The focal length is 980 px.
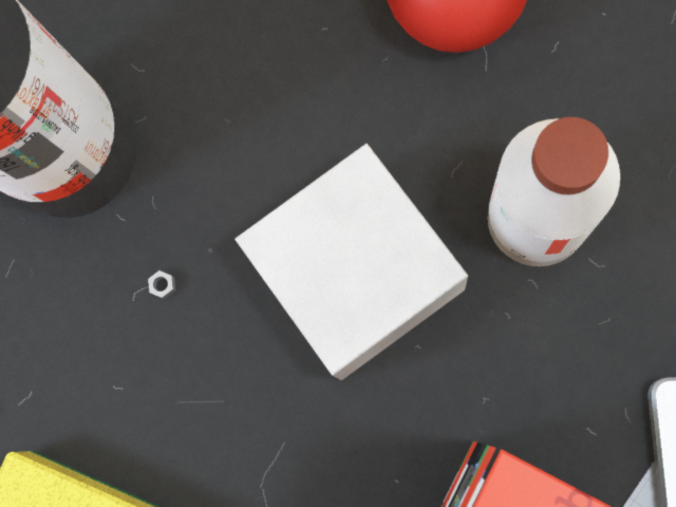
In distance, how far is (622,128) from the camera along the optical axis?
20.92 inches

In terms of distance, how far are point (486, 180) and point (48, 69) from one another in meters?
0.24

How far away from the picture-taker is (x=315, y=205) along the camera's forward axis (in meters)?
0.48

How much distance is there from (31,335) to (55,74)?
17.0 centimetres

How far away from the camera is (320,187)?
1.597 feet

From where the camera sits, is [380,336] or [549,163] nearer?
[549,163]

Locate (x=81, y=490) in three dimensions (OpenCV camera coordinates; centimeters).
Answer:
(-12.9, 11.9, 49.5)

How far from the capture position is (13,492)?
498 millimetres

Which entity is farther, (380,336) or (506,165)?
(380,336)

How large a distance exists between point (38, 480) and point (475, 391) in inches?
8.99

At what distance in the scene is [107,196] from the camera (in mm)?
542

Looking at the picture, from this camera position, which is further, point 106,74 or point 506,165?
point 106,74

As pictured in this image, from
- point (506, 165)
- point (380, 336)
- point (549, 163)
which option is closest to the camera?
point (549, 163)

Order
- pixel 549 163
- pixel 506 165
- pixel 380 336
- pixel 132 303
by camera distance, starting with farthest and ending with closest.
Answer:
pixel 132 303 → pixel 380 336 → pixel 506 165 → pixel 549 163

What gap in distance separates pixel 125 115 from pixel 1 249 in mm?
102

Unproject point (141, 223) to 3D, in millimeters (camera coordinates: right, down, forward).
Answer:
(-110, -17, 547)

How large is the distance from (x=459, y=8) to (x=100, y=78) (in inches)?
8.34

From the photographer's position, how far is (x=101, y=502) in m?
0.49

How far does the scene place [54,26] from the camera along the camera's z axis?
572 mm

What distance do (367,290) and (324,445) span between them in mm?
95

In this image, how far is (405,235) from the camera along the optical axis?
47.9cm

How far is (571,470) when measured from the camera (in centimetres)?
50.3

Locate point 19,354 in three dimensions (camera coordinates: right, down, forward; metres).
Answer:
(-0.175, 0.055, 0.540)
